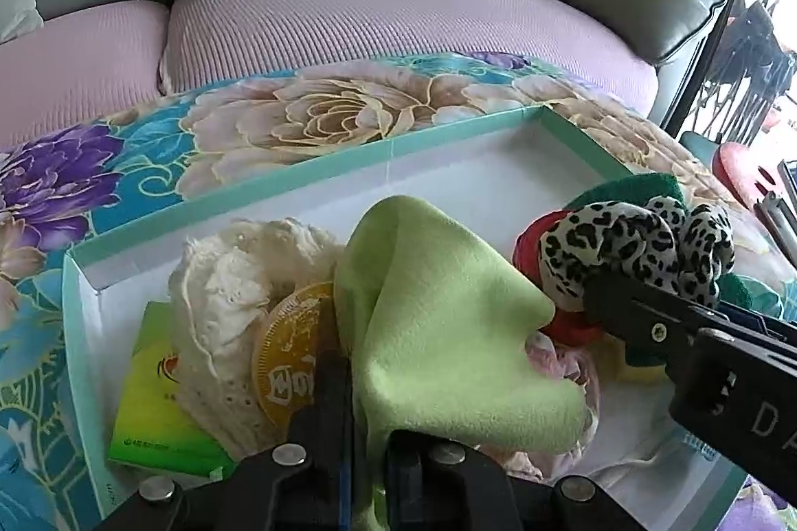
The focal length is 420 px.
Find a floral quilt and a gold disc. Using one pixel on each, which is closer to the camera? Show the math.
Floral quilt: at (5, 231), depth ≈ 19.5 cm
Gold disc: at (292, 356), depth ≈ 10.8 cm
Comparison: 10.8 < 19.5
Closer to the camera: gold disc
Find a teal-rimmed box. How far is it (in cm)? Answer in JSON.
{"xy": [238, 198], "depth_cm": 18.7}
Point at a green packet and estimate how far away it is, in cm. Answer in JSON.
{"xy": [149, 411], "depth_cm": 12.1}
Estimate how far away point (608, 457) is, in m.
0.14
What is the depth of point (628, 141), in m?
0.28
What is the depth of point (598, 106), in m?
0.32
